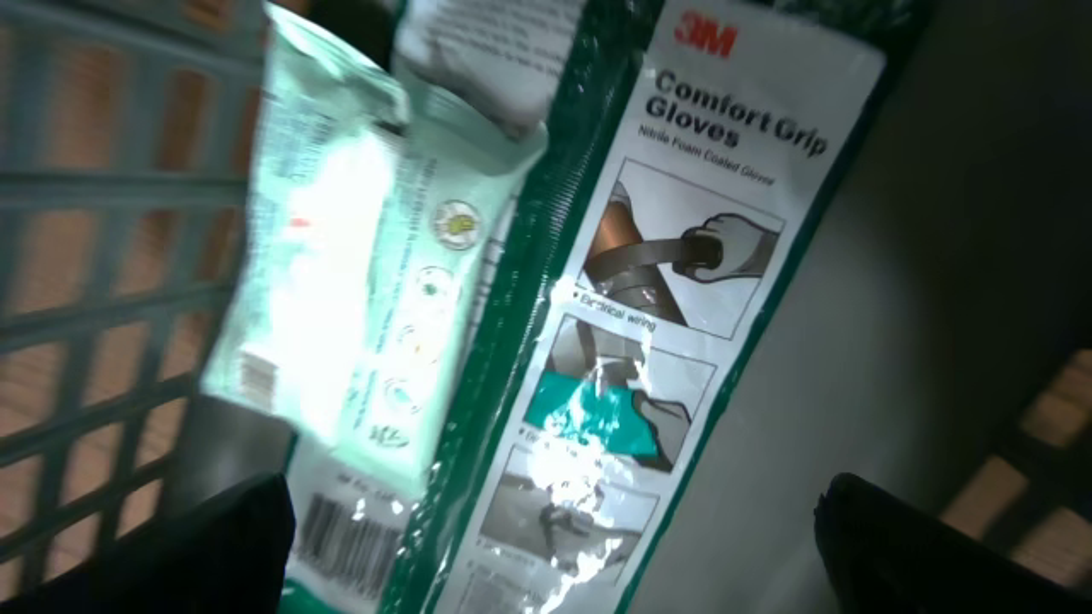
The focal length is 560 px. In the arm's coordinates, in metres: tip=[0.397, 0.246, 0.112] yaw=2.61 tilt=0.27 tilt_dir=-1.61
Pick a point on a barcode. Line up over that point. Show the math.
Barcode: at (350, 546)
Spot straight below the gripper: (579, 364)
Offset right in the image ≈ -0.084 m
Offset up in the image ≈ -0.077 m
Image right, in the arm's axes = (cos(yaw), sin(yaw)) = (cos(2.61), sin(2.61)) = (-0.862, 0.507)
Image up, in the arm's axes = (-sin(yaw), cos(yaw)) = (-0.507, -0.862)
Move = offset right × image right + offset up × image up = -0.084 × (-0.862, 0.507) + (-0.077) × (-0.507, -0.862) = (0.111, 0.024) m
New position = tip + move = (0.397, 0.246) + (0.111, 0.024) = (0.508, 0.270) m
Length of the move = √(0.111² + 0.024²) = 0.114 m
Already lined up (within 0.02 m)? 0.114 ≥ 0.02, so no
